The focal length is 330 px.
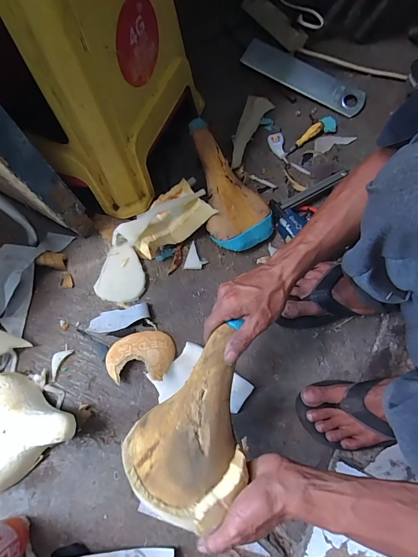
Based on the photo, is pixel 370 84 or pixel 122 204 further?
pixel 370 84

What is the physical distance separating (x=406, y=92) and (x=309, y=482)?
87.2 centimetres

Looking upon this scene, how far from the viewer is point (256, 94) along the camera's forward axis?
796mm

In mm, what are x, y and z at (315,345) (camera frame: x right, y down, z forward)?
(202, 126, 626)

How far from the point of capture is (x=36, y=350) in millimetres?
625

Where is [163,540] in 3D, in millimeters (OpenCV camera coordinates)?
(-73, 415, 526)

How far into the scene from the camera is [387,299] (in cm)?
42.1

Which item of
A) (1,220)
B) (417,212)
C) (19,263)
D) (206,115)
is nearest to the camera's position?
(417,212)

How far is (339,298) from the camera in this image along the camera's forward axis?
1.942ft

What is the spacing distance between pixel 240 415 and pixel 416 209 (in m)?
0.457

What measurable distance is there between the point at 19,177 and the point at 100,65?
199mm

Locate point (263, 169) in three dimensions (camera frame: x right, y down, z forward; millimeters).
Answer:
(122, -247, 748)

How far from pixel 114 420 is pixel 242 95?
768mm

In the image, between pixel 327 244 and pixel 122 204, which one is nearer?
pixel 327 244

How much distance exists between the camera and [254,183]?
734 mm

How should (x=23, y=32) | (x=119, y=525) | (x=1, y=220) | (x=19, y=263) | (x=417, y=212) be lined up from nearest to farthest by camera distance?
(x=417, y=212) → (x=23, y=32) → (x=119, y=525) → (x=19, y=263) → (x=1, y=220)

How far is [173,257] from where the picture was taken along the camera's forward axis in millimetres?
678

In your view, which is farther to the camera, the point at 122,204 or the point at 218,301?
the point at 122,204

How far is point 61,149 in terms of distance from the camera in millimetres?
568

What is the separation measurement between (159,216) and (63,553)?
580mm

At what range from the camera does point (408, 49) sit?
2.778 ft

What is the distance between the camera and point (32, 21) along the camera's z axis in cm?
37.3

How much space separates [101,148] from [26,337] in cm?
37.5
